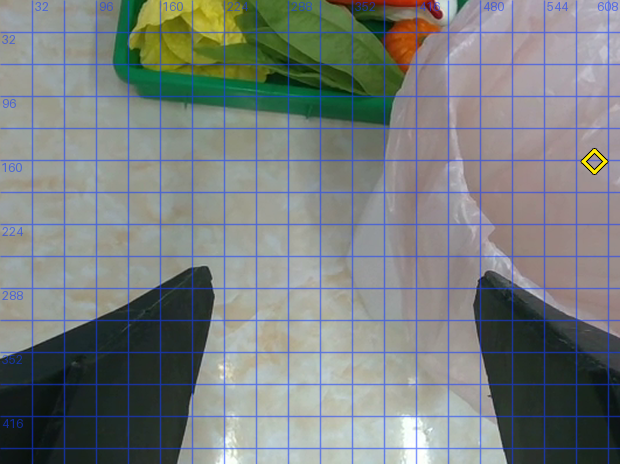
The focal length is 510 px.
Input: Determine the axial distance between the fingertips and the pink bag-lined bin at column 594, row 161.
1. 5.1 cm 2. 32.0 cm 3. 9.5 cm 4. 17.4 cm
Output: 4.
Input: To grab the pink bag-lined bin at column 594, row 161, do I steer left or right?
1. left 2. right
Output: 2.
